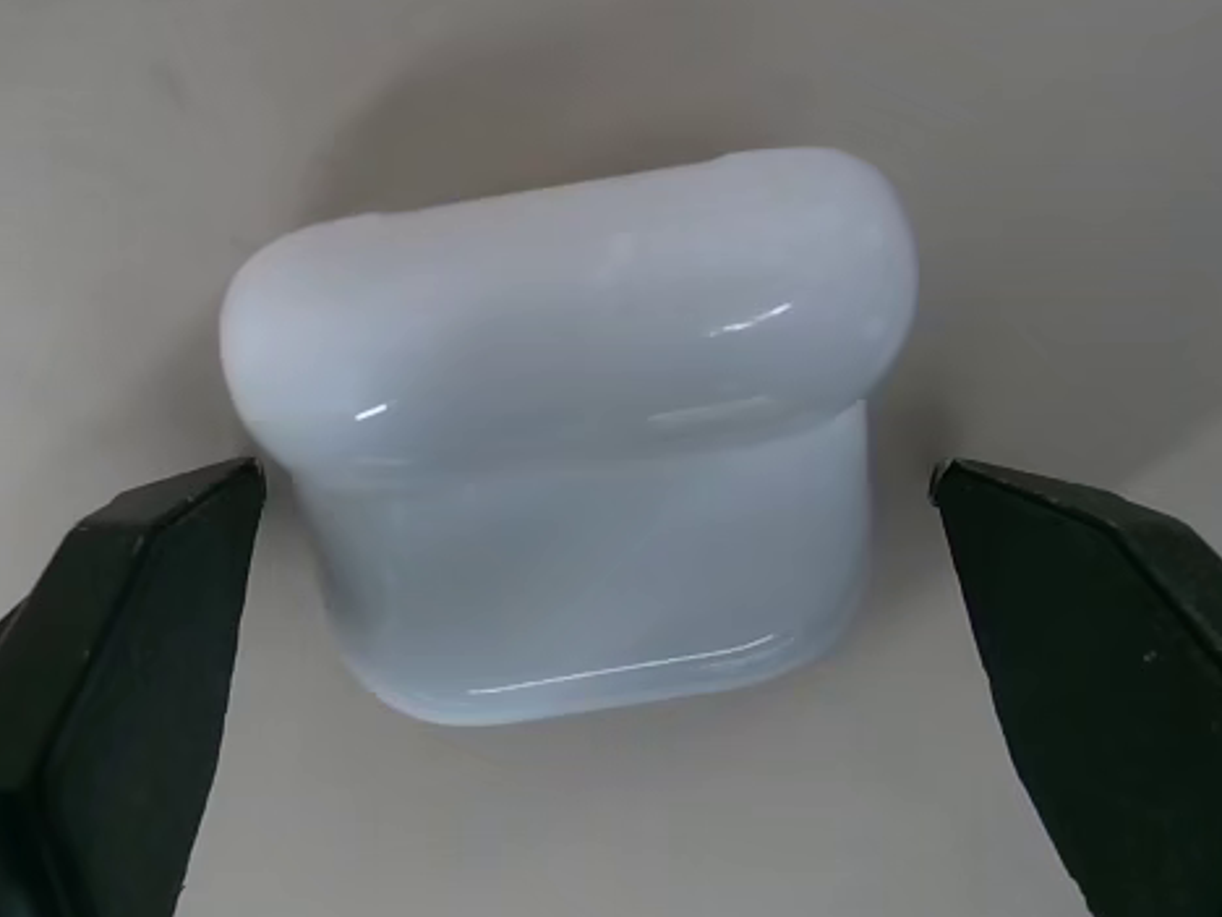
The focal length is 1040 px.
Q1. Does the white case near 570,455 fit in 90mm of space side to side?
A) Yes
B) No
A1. A

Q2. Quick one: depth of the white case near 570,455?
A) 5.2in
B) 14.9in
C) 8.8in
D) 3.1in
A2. D

